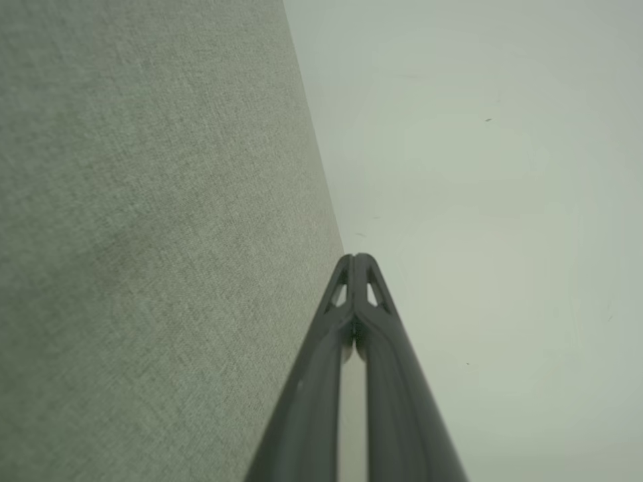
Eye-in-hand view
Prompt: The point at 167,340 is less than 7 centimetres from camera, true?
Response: nope

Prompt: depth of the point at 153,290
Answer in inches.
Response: 5

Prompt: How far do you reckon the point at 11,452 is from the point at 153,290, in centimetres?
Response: 6

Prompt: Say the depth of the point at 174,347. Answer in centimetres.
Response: 14

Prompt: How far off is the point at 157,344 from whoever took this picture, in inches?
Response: 5

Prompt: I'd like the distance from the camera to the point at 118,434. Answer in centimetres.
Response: 11

